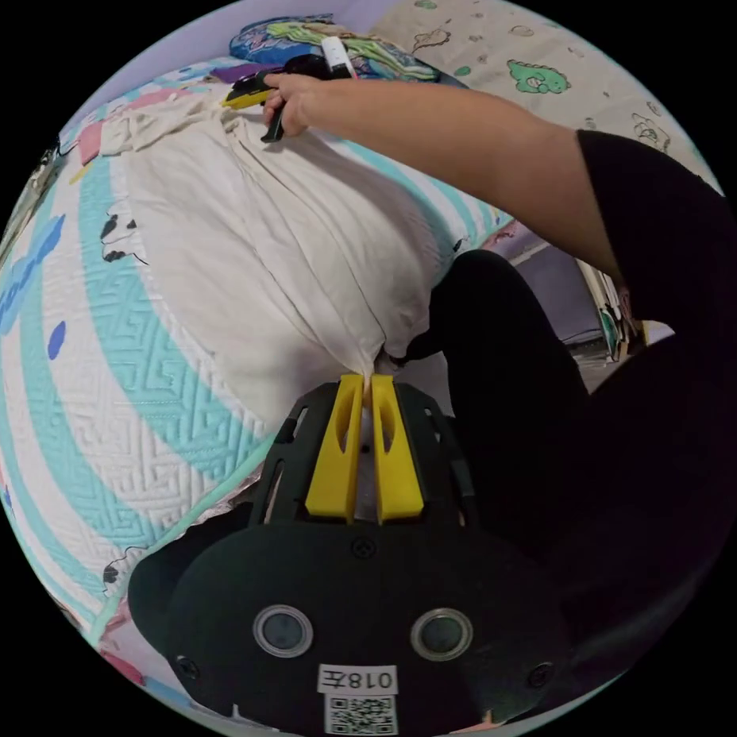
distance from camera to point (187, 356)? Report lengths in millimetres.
From the viewpoint of this photo, point (187, 356) is 173 mm away.
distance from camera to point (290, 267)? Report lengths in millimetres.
From the viewpoint of this photo, point (290, 267) is 233 mm away.
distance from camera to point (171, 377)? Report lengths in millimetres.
From the viewpoint of this photo, point (171, 377) is 163 mm away.
